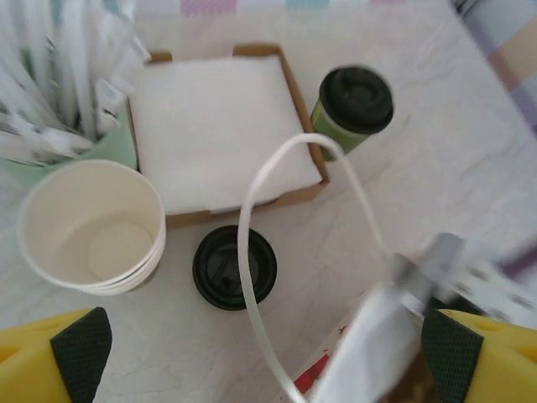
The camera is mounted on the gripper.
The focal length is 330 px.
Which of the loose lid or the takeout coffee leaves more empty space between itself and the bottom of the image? the takeout coffee
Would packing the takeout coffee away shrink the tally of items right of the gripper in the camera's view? yes
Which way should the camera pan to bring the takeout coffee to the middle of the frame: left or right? right
